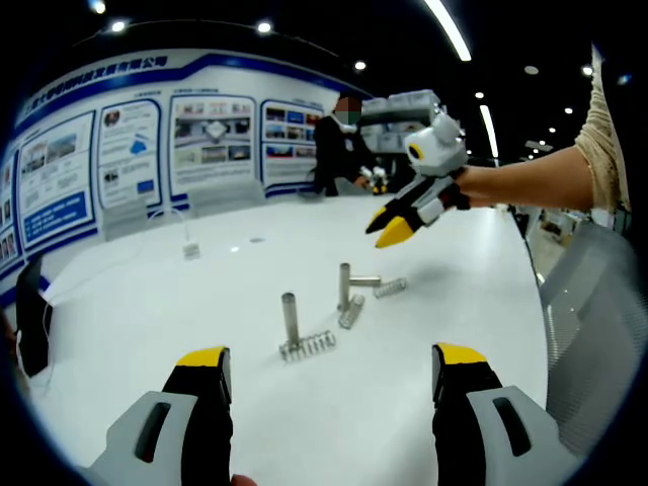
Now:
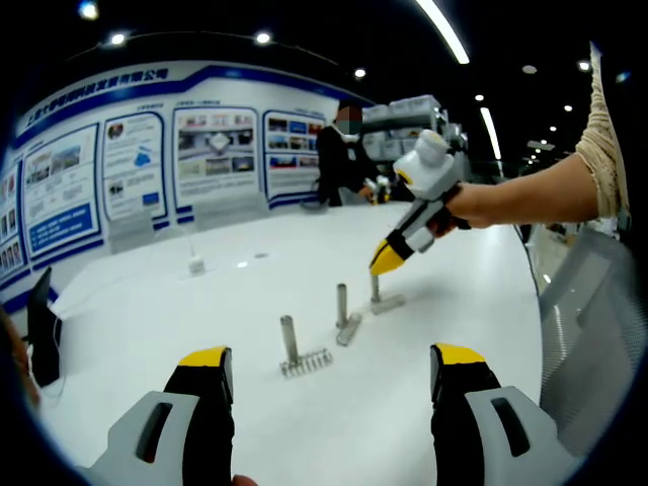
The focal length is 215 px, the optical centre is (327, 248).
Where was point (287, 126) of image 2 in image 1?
[284, 115]
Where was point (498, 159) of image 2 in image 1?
[495, 157]
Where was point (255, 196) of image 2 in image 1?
[251, 185]
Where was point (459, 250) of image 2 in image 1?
[457, 240]
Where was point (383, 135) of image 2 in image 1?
[381, 128]
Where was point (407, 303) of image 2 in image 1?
[410, 287]
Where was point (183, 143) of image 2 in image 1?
[180, 131]
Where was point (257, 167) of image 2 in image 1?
[254, 156]
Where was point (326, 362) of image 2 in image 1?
[328, 346]
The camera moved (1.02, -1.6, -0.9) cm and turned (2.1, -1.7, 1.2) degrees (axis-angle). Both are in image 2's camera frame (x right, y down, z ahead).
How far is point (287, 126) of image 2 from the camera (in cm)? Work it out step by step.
In image 1: (284, 115)
Lens distortion: too large to triangulate
Depth by eye ≈ 219.9 cm
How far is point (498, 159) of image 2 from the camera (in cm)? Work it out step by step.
In image 1: (495, 157)
Lens distortion: too large to triangulate
Depth by eye ≈ 301.4 cm
